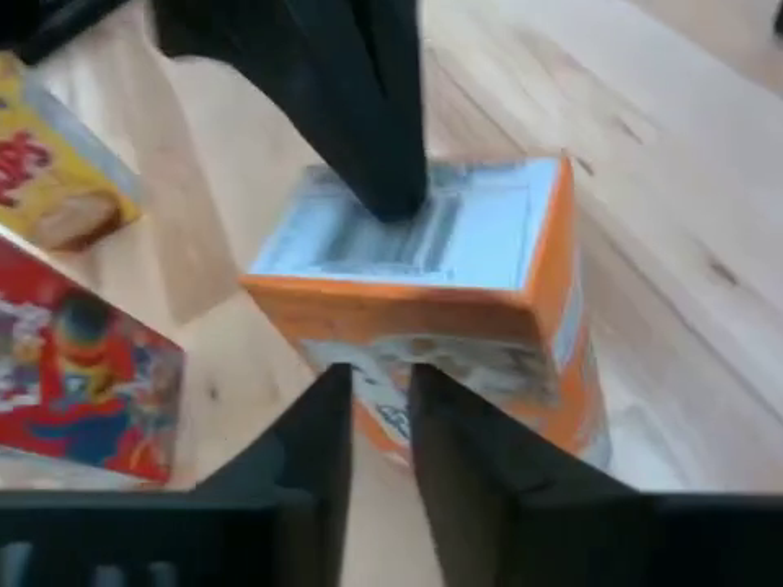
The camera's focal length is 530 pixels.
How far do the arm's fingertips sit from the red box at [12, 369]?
The gap is 15.1 centimeters.
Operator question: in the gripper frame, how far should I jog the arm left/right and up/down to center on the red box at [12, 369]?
Shift 12.6 centimeters to the left and 3.7 centimeters down.
